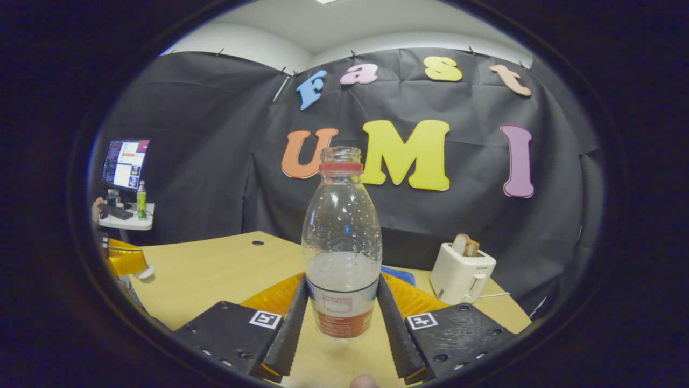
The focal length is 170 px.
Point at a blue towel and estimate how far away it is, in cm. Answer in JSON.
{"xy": [400, 274], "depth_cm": 53.1}
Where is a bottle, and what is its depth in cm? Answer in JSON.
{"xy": [341, 230], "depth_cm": 10.0}
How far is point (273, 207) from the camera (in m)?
0.944
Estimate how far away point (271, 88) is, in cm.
116.5
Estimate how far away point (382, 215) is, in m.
0.646
